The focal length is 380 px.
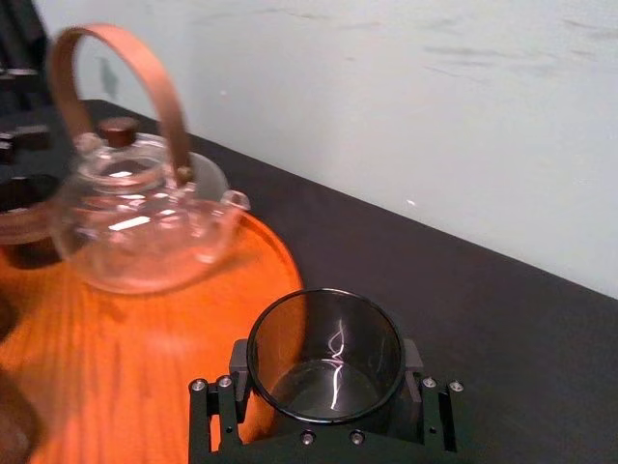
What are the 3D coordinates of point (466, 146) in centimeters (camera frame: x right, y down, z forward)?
(13.8, -8.1, 33.6)

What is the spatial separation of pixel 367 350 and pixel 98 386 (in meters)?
0.172

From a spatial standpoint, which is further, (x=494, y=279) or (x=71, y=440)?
(x=494, y=279)

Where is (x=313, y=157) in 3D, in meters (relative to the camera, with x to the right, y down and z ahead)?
(0.003, -0.098, 0.460)

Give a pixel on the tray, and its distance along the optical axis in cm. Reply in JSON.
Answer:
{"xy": [145, 320], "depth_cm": 27.9}

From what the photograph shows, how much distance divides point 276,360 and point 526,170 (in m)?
0.259

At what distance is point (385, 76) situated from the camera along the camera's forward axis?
354 millimetres

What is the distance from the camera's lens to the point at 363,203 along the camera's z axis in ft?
1.374

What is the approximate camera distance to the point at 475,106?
316mm

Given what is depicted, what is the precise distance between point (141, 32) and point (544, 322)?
2.110 feet

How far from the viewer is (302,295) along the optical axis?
0.615ft

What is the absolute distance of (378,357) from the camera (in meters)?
0.185

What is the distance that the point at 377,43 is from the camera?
0.345 meters

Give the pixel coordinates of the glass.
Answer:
(326, 348)

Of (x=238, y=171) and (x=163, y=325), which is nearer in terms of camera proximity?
(x=163, y=325)

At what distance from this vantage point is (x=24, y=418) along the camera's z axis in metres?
0.202

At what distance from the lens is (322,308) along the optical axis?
7.56 inches

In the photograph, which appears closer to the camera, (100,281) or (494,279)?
(100,281)

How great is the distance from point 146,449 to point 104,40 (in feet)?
0.779
